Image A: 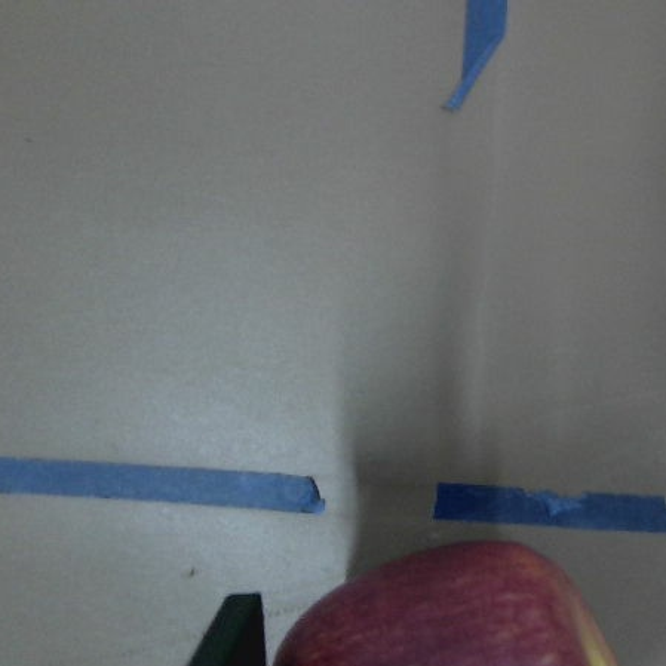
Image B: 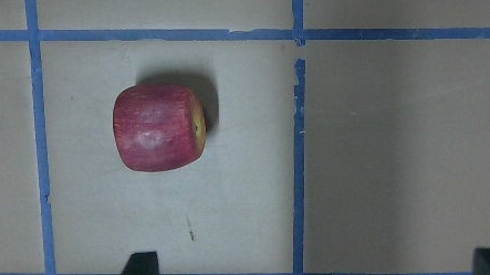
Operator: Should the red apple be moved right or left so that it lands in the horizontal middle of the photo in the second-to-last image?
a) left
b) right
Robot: a) left
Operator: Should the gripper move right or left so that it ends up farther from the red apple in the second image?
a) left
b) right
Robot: b) right
